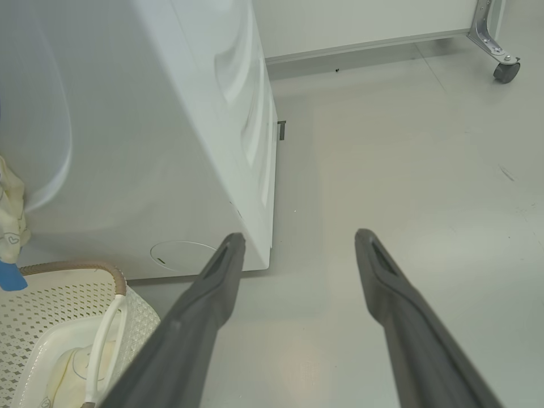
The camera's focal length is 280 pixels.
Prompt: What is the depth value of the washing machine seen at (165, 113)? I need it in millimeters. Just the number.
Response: 227

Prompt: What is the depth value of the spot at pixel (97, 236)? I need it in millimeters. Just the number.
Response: 381

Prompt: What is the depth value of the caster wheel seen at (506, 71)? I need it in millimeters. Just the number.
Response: 641

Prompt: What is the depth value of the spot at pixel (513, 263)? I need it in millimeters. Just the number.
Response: 399

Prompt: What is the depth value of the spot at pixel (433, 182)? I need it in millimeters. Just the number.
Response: 525

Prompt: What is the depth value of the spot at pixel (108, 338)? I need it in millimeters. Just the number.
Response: 343

